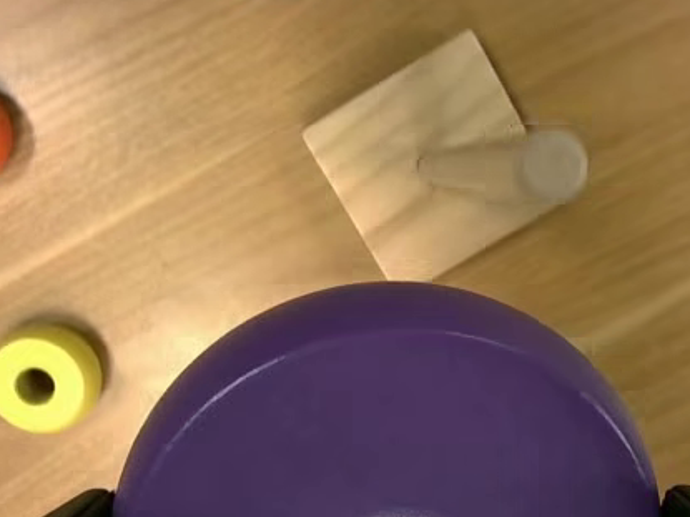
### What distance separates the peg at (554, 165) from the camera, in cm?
14.7 centimetres

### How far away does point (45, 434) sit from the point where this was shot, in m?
0.313 metres

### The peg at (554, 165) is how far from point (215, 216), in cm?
18.7 centimetres

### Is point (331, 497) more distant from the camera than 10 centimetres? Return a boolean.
false

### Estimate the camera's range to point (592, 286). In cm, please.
30.8 centimetres

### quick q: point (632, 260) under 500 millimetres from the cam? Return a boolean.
true

